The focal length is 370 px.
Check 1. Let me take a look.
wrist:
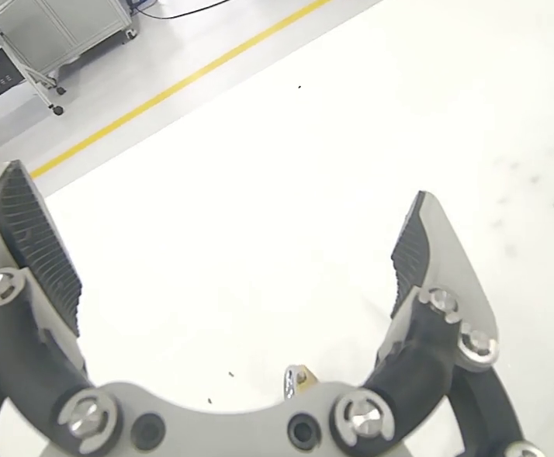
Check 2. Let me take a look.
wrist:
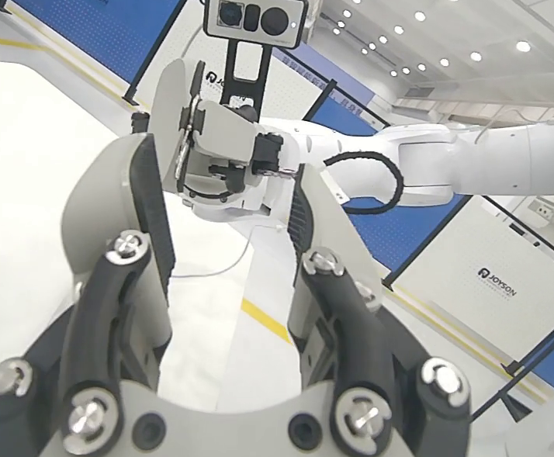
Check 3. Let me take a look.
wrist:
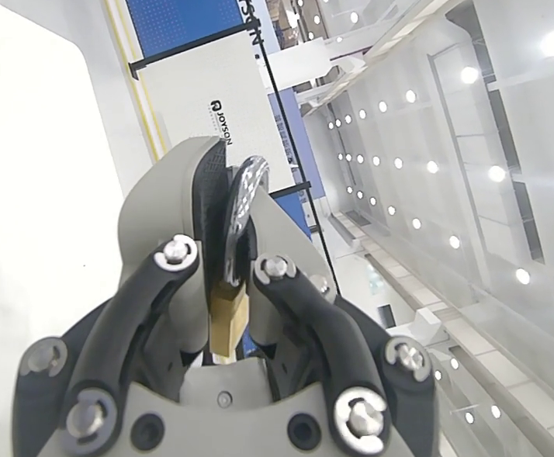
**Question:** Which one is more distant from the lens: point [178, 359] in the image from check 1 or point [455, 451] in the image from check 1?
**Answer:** point [178, 359] in the image from check 1

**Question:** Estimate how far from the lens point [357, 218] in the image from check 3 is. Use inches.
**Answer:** 310.0

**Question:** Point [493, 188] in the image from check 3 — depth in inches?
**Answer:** 195.6

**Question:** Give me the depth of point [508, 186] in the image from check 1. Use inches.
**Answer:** 11.6

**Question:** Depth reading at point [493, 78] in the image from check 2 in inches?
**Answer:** 271.2

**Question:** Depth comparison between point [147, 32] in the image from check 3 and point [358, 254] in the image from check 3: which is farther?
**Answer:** point [358, 254] in the image from check 3

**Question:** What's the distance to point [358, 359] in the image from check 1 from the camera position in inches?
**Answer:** 10.5

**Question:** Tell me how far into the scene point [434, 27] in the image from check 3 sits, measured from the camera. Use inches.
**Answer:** 186.8

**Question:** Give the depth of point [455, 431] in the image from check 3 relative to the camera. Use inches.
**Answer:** 265.0

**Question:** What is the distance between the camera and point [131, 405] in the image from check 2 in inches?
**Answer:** 2.6

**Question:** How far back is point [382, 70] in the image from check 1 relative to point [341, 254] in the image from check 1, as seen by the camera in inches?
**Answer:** 3.9

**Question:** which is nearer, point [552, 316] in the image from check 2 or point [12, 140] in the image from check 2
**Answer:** point [12, 140] in the image from check 2

